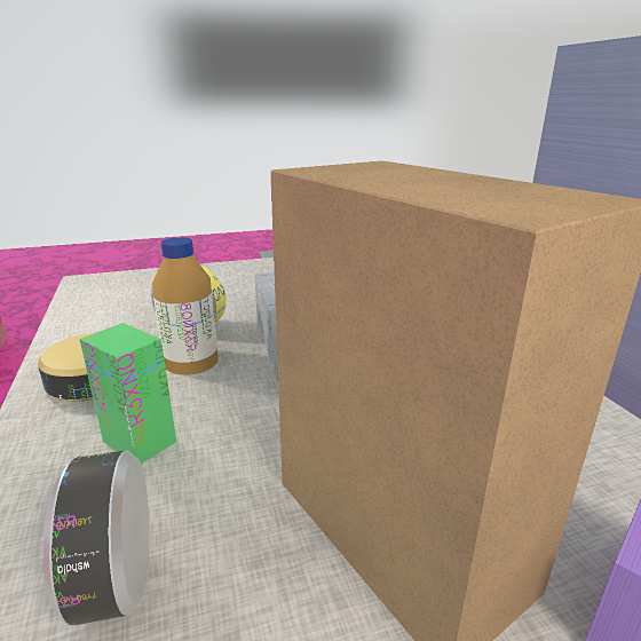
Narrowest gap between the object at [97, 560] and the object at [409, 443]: 3.6 inches
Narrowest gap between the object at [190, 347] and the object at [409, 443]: 7.4 inches
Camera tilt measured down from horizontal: 25°
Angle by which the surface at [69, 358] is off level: 0°
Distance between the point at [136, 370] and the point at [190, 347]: 5.4 inches
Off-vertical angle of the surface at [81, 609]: 6°
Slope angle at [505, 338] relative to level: 90°
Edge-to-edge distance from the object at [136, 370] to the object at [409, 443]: 4.1 inches
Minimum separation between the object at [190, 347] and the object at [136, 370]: 3.2 inches
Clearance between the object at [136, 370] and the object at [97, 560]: 2.3 inches
